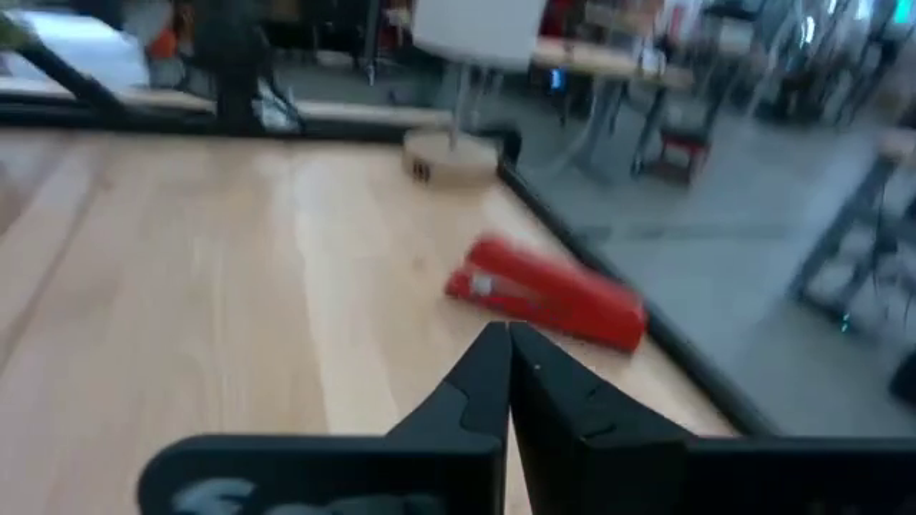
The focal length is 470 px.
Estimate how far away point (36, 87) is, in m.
0.565
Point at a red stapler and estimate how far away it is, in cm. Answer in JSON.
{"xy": [538, 288], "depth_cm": 40.5}
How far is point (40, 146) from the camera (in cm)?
51.2
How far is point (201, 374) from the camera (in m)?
0.310
